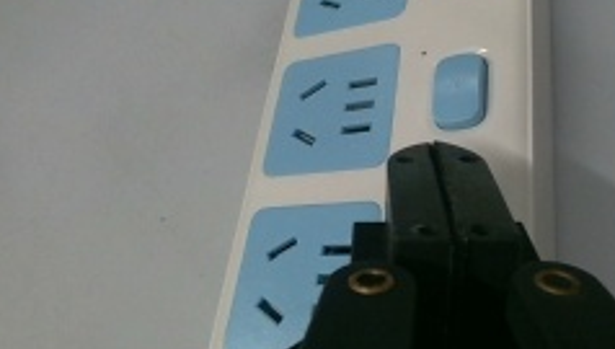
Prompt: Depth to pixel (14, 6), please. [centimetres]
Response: Pixel (14, 6) sits about 35.0 cm away.

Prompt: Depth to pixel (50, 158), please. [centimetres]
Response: Pixel (50, 158) sits about 25.3 cm away.

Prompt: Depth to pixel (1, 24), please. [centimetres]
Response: Pixel (1, 24) sits about 34.7 cm away.

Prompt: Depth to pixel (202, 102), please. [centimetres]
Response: Pixel (202, 102) sits about 21.4 cm away.

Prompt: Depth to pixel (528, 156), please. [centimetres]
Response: Pixel (528, 156) sits about 10.7 cm away.

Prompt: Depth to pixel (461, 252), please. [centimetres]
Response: Pixel (461, 252) sits about 7.1 cm away.

